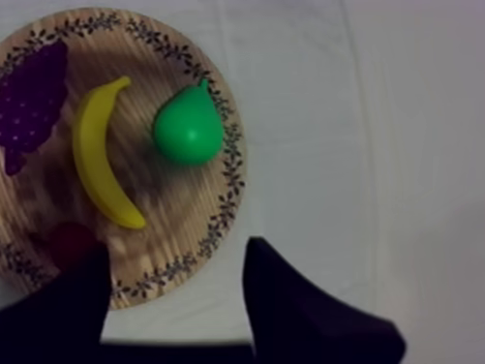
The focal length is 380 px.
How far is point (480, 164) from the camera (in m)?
0.34
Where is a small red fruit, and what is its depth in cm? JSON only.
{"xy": [70, 242], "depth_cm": 31.5}
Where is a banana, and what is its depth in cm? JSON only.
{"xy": [100, 155], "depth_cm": 32.7}
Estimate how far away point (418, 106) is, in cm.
40.5
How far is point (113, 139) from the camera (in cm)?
36.3
